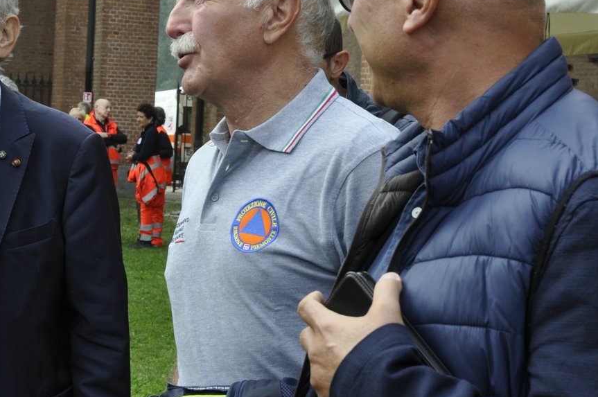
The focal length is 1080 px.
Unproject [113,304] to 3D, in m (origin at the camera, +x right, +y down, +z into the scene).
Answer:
(-0.46, 0.26, 2.68)

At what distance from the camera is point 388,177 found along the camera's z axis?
167 cm

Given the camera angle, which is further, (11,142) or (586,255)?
(11,142)

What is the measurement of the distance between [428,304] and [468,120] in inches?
10.1

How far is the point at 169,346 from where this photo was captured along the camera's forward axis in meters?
7.91

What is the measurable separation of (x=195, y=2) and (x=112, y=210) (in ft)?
2.05

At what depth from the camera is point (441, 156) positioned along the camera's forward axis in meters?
1.50

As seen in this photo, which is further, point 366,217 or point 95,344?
point 95,344

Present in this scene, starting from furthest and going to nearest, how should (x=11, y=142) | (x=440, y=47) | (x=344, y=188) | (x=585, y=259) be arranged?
(x=11, y=142)
(x=344, y=188)
(x=440, y=47)
(x=585, y=259)

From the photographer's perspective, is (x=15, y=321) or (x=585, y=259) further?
(x=15, y=321)

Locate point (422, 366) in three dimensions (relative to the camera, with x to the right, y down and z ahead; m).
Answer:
(0.15, 0.21, 1.37)

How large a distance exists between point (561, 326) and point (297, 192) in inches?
39.2

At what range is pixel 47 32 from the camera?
91.1 ft

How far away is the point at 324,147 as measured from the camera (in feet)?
7.63

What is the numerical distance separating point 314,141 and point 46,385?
36.1 inches

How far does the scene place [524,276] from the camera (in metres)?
1.39

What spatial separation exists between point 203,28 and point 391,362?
1.26 m

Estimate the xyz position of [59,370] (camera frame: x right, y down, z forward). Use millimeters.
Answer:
(-597, 430, 2691)

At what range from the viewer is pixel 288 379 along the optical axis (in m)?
2.04

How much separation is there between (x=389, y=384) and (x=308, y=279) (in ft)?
2.79

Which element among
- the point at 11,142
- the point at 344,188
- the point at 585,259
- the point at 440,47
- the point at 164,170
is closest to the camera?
the point at 585,259

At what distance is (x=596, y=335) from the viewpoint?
1311 mm

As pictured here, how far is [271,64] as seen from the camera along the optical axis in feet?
8.14
